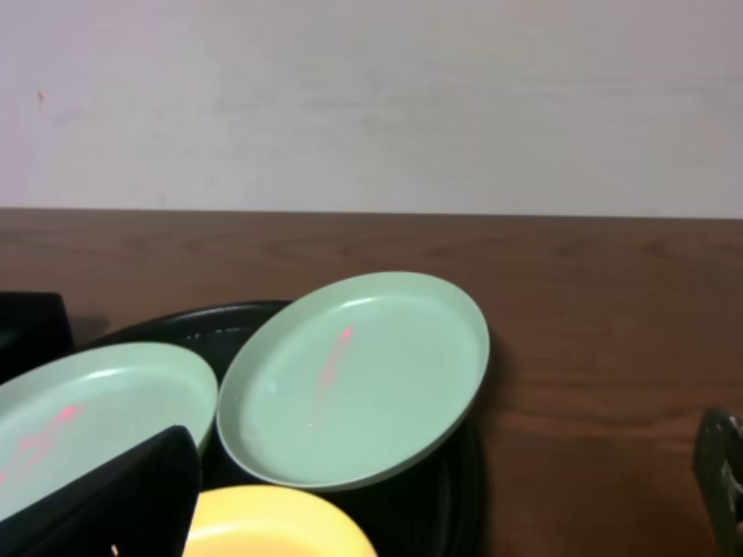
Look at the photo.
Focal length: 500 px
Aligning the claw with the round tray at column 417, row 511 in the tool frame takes 1 cm left and 16 cm down.
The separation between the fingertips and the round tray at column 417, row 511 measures 20 cm.
